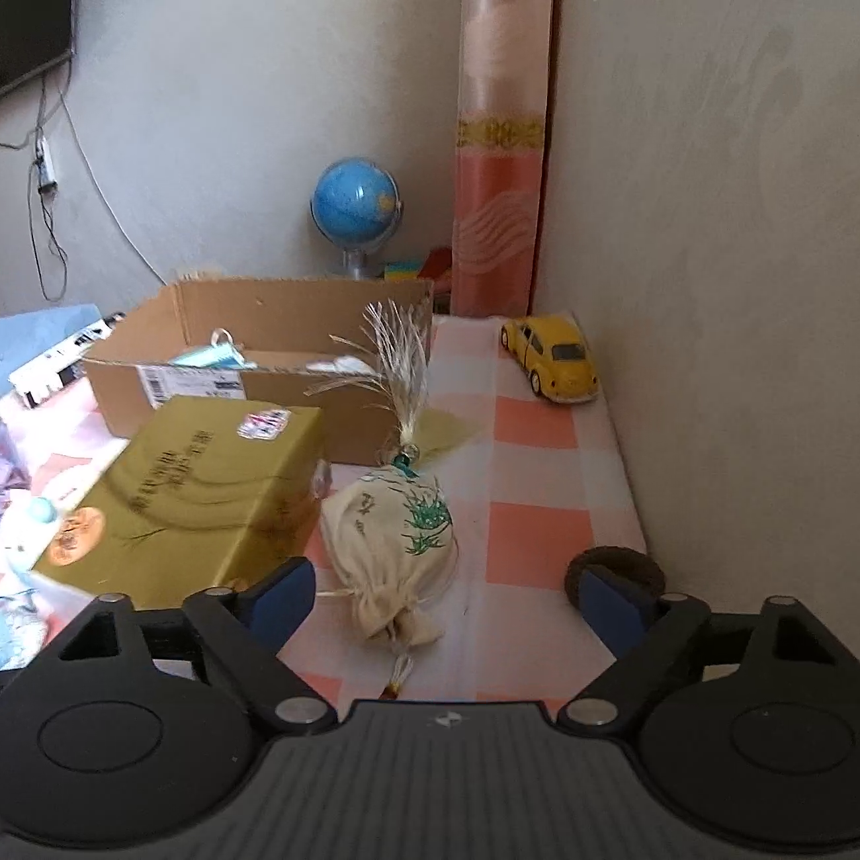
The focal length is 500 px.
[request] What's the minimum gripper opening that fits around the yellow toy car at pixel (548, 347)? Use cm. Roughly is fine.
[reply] 5
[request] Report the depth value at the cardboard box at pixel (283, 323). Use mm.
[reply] 375
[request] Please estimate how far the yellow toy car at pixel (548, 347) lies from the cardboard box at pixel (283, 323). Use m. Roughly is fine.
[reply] 0.21
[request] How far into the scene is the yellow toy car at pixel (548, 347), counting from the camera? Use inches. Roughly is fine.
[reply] 14
